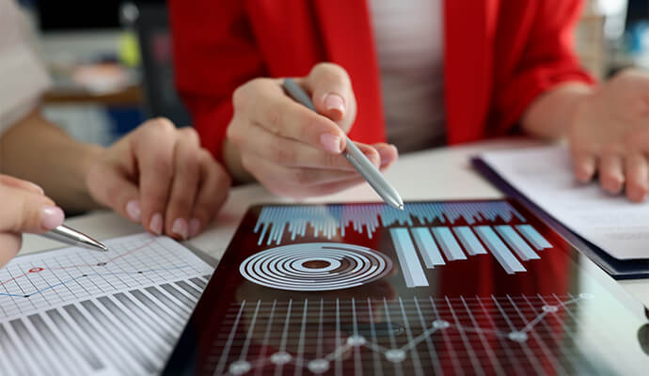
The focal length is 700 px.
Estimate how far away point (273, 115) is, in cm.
50.5
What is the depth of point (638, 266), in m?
0.44
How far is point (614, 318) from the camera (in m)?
0.37
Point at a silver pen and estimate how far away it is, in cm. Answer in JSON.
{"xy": [353, 154], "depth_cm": 46.8}
